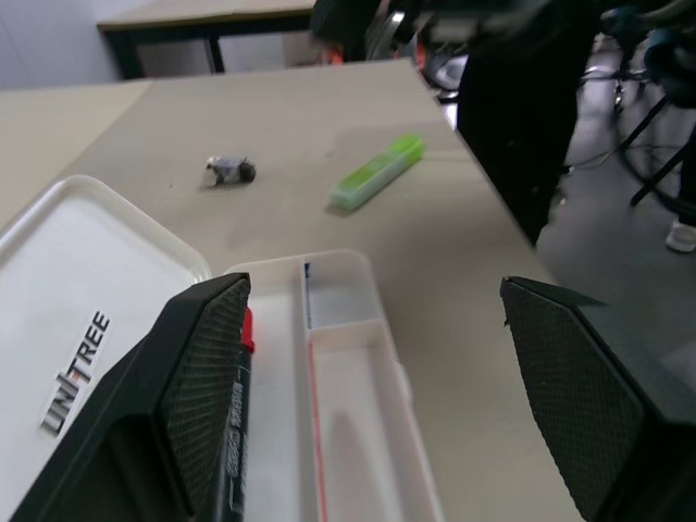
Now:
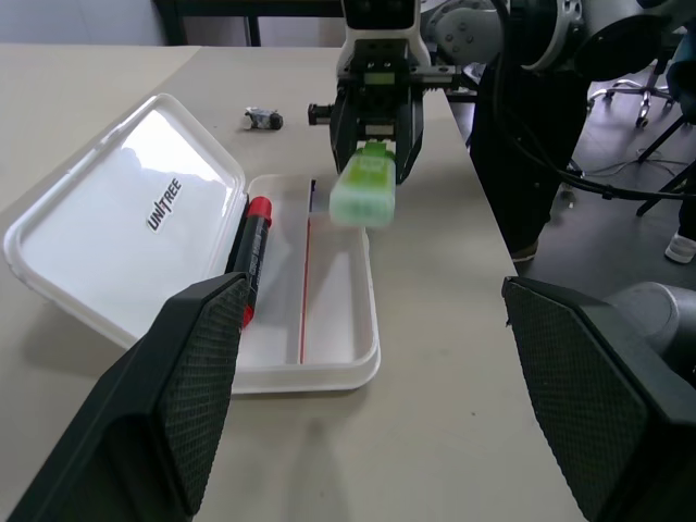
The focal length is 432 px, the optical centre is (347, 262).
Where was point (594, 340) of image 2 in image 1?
on the gripper
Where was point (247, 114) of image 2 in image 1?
[209, 168]
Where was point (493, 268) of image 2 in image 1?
hidden
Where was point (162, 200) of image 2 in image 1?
[73, 368]
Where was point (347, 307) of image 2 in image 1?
[390, 500]
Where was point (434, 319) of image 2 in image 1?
[530, 507]
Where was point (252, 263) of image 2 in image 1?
[232, 446]
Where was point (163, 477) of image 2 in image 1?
on the gripper
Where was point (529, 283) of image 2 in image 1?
on the gripper
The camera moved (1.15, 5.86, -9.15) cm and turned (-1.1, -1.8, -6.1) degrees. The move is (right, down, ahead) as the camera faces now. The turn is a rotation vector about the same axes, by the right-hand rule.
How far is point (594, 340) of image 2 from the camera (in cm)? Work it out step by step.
Match in image 1: it moves with the camera, so can't triangulate
Depth by eye ≈ 6.8 cm
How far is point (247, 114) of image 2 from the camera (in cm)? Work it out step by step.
Match in image 1: (209, 168)
Lens distortion: small
Corrected for the turn = (209, 168) rotated by (1.1, 1.8, 6.1) degrees = (234, 147)
Disparity in y = 147 − 114 = 33 px
Pixels from centre = 147 − 262 = -115 px
Depth = (focal length × move down − pixels from centre × move ahead) / disparity = (432 × 5.86 − (-115) × (-9.15)) / 33 = (2531.52 − 1052.25) / 33 = 1479.27 / 33 = 44.8 cm
